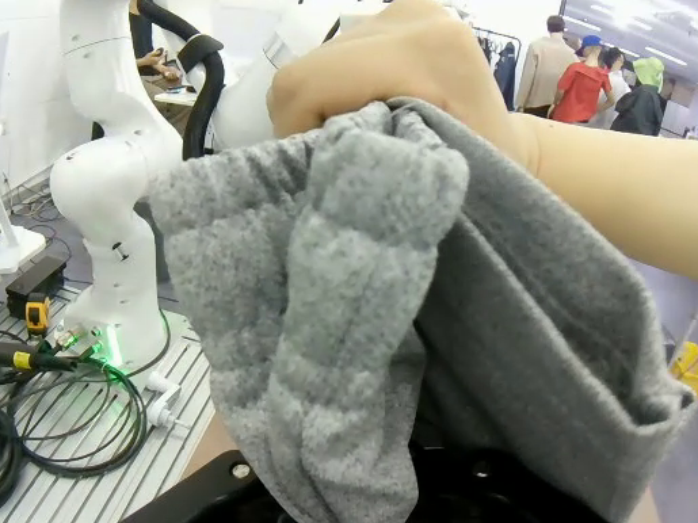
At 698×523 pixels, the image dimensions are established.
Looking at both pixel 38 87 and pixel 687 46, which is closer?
pixel 38 87

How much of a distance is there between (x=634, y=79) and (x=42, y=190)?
4698 mm

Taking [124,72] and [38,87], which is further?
[38,87]

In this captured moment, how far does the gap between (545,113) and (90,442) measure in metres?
4.169

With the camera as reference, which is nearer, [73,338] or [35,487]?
[35,487]

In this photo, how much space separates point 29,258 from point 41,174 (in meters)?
2.597

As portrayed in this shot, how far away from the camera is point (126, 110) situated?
65.8cm

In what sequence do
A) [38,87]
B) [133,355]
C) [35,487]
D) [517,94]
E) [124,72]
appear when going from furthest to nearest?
[517,94], [38,87], [133,355], [124,72], [35,487]

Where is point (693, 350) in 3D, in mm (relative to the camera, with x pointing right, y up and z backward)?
(1867, -490, -2178)

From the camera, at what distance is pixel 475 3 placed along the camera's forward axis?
3.980 metres

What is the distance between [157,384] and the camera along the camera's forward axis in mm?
757

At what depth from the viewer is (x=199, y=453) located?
0.514 m

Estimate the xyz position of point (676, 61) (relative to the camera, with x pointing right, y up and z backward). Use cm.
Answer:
(430.4, 263.6, -505.6)

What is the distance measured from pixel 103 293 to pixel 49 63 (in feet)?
9.675

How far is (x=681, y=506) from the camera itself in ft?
4.849

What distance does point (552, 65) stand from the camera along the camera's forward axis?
12.058 feet

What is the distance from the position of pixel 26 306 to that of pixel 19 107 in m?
2.571

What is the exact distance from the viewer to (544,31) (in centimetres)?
386.0

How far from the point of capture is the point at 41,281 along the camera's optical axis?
856mm

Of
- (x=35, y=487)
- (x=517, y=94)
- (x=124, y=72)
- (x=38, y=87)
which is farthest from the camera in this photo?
(x=517, y=94)

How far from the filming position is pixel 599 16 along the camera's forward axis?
5.275 metres

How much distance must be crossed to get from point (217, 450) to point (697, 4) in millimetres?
5551

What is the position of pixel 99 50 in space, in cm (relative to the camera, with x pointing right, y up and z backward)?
(-36.1, 30.1, -59.8)
